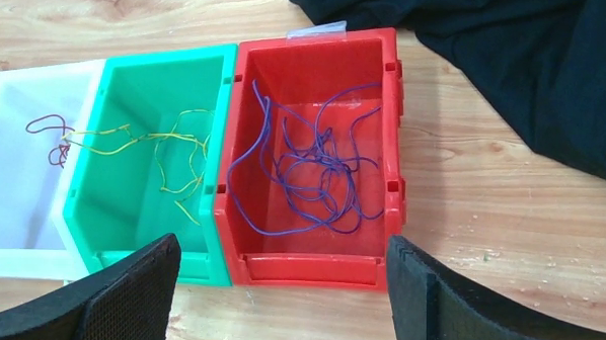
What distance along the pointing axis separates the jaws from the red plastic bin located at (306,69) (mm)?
216 millimetres
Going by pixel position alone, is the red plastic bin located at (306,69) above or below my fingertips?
Above
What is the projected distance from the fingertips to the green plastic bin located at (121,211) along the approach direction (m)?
0.141 metres
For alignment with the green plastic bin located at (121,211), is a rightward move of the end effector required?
No
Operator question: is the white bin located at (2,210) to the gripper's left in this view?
Yes
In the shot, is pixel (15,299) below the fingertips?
Yes
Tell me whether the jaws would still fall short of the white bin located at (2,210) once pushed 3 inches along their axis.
Yes
